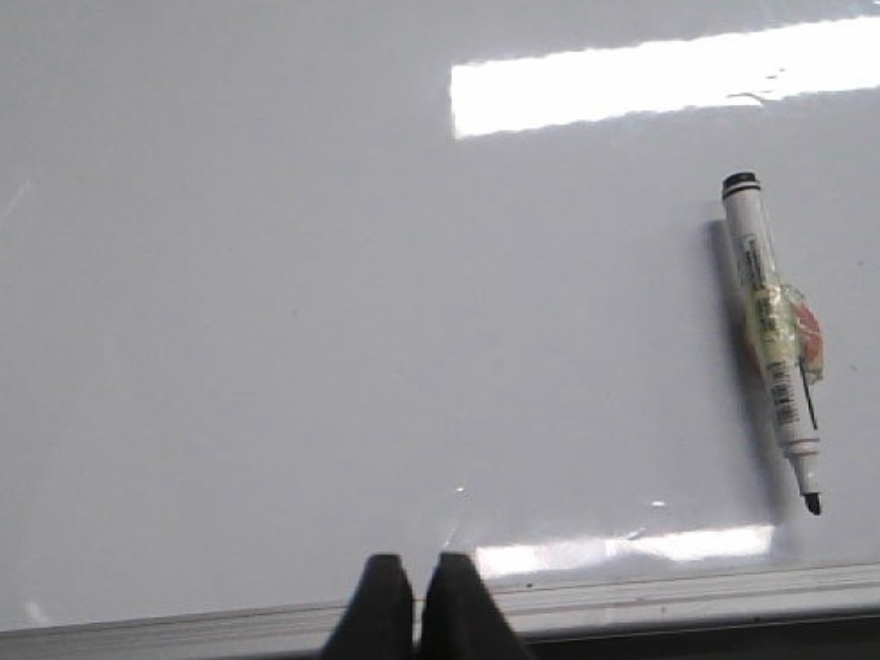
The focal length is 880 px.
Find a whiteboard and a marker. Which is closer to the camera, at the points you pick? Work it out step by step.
Whiteboard: at (202, 330), depth ≈ 37.2 cm
Marker: at (773, 338), depth ≈ 33.5 cm
Depths: 33.5 < 37.2
Closer: marker
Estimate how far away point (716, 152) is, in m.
0.390
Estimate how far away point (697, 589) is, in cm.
32.8
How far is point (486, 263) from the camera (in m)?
0.377
